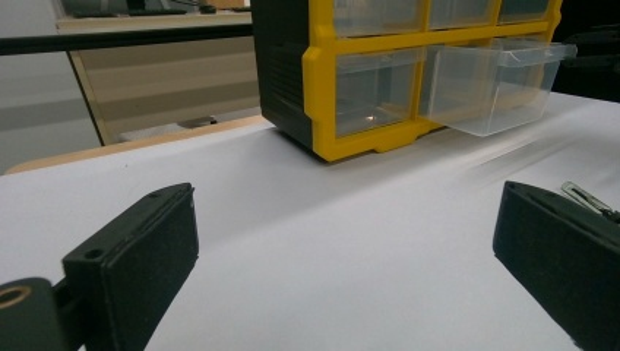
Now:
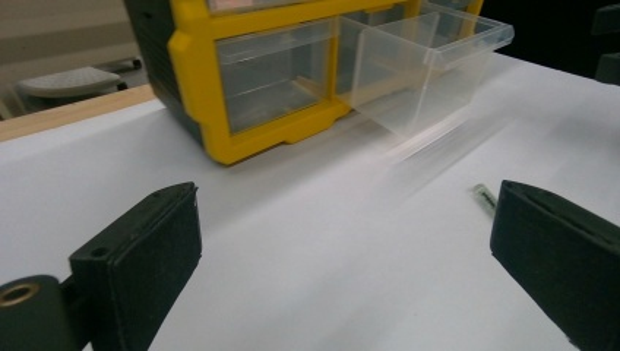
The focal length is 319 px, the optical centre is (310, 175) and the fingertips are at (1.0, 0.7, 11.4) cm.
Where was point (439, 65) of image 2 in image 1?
[512, 64]
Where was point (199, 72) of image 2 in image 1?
[322, 77]
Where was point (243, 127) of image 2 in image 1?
[343, 133]
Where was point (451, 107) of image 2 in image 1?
[524, 120]
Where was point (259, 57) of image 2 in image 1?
[363, 72]
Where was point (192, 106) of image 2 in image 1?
[310, 106]
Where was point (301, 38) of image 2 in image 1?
[396, 60]
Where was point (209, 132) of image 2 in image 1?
[320, 130]
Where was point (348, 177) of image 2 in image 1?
[434, 176]
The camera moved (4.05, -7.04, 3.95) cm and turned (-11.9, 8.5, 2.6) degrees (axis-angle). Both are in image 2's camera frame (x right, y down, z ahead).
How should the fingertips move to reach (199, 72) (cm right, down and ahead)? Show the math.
In image 1: (322, 77)
Lens distortion: small
Corrected for the turn = (322, 77) rotated by (11.9, -8.5, -2.6) degrees = (267, -2)
Disparity in y = -2 - 72 = -74 px
Pixels from centre = -2 - 175 = -177 px
Depth = (focal length * move down - pixels from centre * move ahead) / disparity = (319 * (-7.04) - (-177) * 3.95) / (-74) = (-2245.76 - (-699.15)) / (-74) = -1546.61 / (-74) = 20.9 cm
Right of the camera = (x - centre x) * depth / focal length = (199 - 310) * 20.9 / 319 = -7.3 cm
Down from the camera = (y - centre y) * depth / focal length = (72 - 175) * 20.9 / 319 = -6.7 cm
Offset = (right, down, depth) - fingertips = (-7.3, -6.7, 20.9) - (1.0, 0.7, 11.4) = (-8.3, -7.4, 9.5) cm
Would closing now pinch that exact spot? no
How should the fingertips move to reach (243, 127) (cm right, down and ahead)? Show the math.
In image 1: (343, 133)
Lens distortion: small
Corrected for the turn = (343, 133) rotated by (11.9, -8.5, -2.6) degrees = (292, 62)
Disparity in y = 62 - 127 = -65 px
Pixels from centre = 62 - 175 = -113 px
Depth = (focal length * move down - pixels from centre * move ahead) / disparity = (319 * (-7.04) - (-113) * 3.95) / (-65) = (-2245.76 - (-446.35)) / (-65) = -1799.41 / (-65) = 27.7 cm
Right of the camera = (x - centre x) * depth / focal length = (243 - 310) * 27.7 / 319 = -5.8 cm
Down from the camera = (y - centre y) * depth / focal length = (127 - 175) * 27.7 / 319 = -4.2 cm
Offset = (right, down, depth) - fingertips = (-5.8, -4.2, 27.7) - (1.0, 0.7, 11.4) = (-6.8, -4.9, 16.3) cm
Would closing now pinch that exact spot? no
